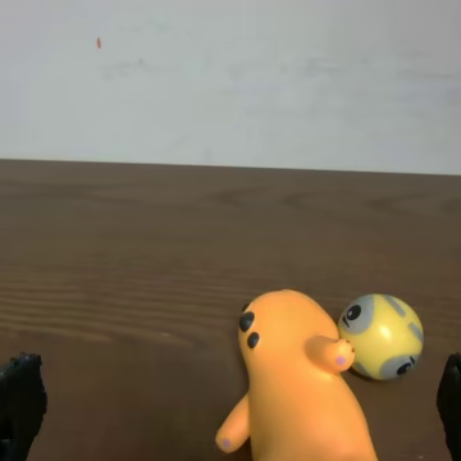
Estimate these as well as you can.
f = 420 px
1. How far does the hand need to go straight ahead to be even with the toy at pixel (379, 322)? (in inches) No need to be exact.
Around 6 in to go.
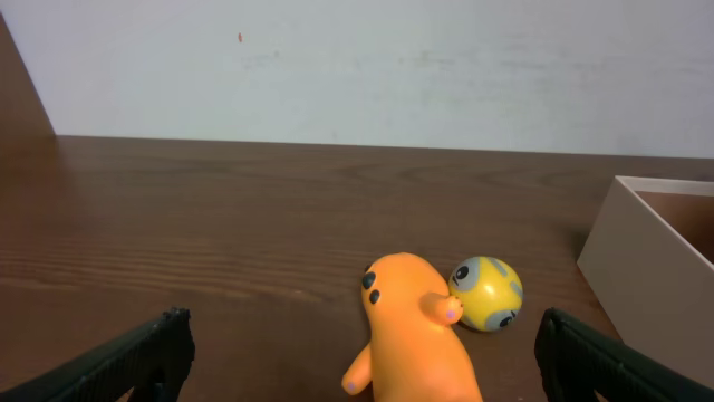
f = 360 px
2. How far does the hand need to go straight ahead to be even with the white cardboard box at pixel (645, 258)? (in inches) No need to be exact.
Around 6 in to go.
